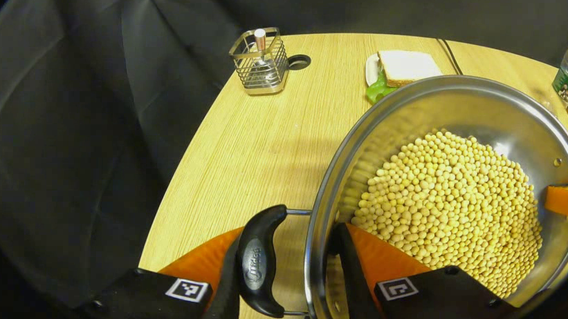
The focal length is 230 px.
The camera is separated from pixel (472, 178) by 14.4 centimeters.
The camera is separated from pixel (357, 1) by 34.6 centimeters.
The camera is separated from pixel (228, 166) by 34.1 centimeters.
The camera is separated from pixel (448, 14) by 29.1 centimeters.
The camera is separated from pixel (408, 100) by 14.0 centimeters.
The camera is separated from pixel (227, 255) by 10.5 centimeters.
